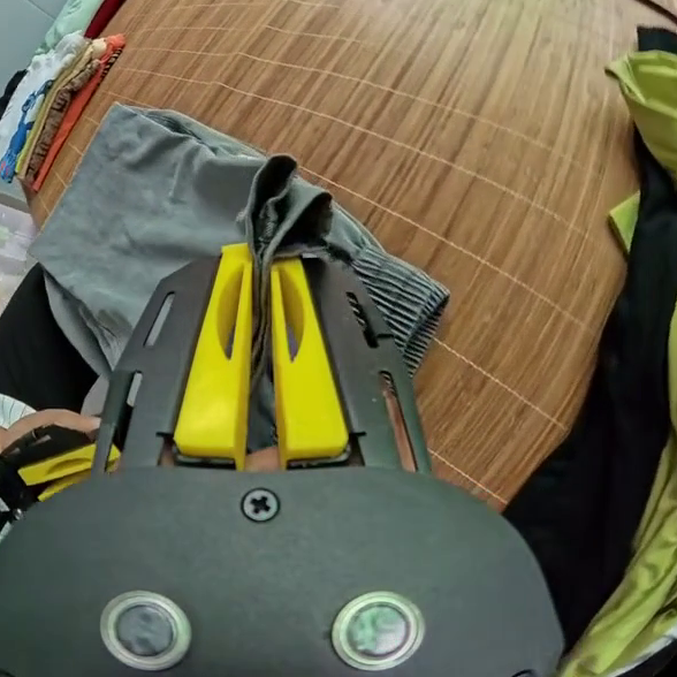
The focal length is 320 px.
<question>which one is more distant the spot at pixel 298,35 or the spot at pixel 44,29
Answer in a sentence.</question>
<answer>Of the spot at pixel 298,35 and the spot at pixel 44,29, the one sitting further away is the spot at pixel 44,29.</answer>
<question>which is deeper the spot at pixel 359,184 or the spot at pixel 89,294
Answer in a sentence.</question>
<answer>Between the spot at pixel 359,184 and the spot at pixel 89,294, the one lying at greater depth is the spot at pixel 89,294.</answer>
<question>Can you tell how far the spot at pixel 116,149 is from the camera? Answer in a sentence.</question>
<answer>In this image, the depth of the spot at pixel 116,149 is roughly 35.1 centimeters.</answer>
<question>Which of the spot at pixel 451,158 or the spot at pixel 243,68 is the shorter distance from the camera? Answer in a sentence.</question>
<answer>Between the spot at pixel 451,158 and the spot at pixel 243,68, the one that comes first in depth is the spot at pixel 451,158.</answer>
